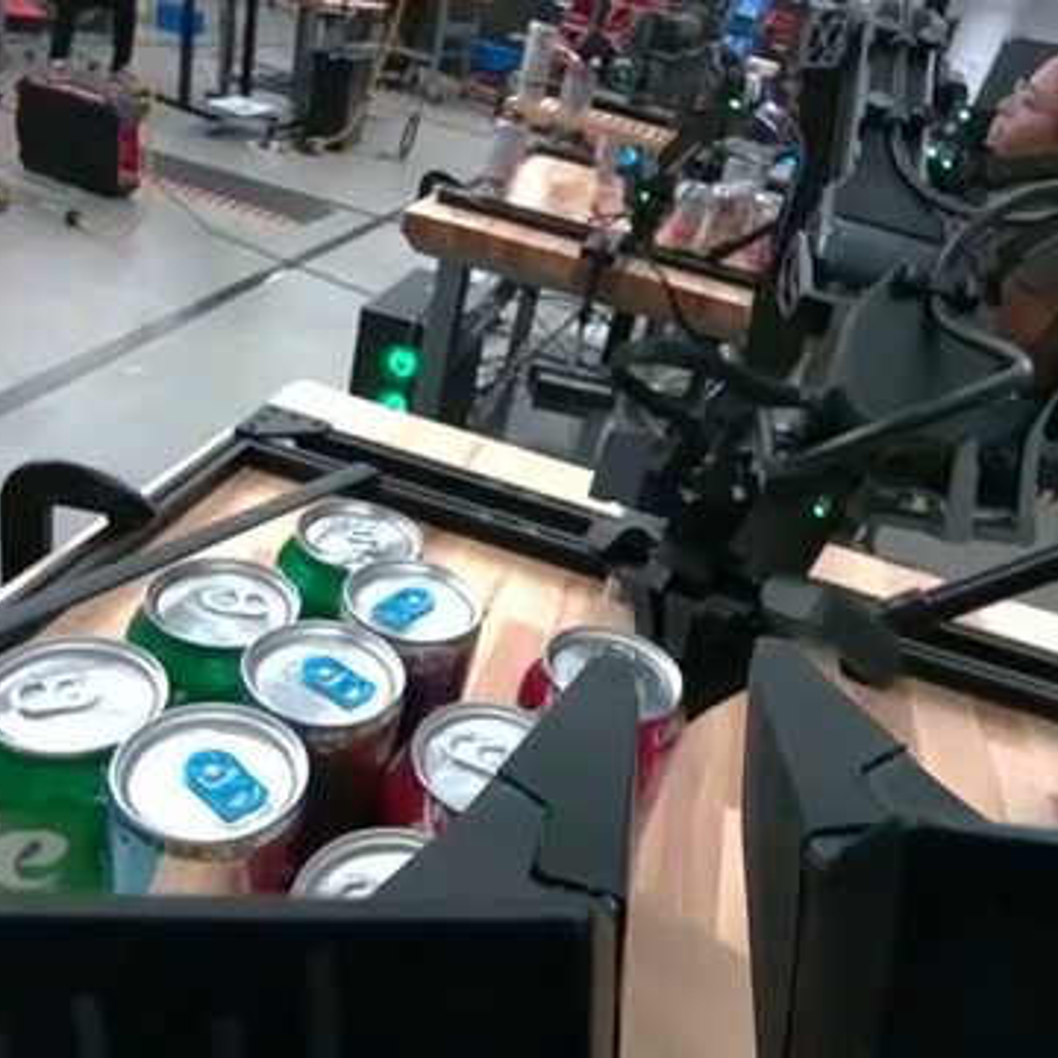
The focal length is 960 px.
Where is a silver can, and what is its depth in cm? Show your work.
Pixel: (210, 774)
Opposite edges: (110, 800), (304, 800)
Apparent size = 304 − 110 = 194 px
Actual size ≈ 5.0 cm
Distance = focal length × actual size ÷ apparent size = 960 × 5.0 ÷ 194 = 24.7 cm
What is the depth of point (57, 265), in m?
3.391
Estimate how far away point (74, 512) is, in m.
0.635
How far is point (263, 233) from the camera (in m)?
4.198
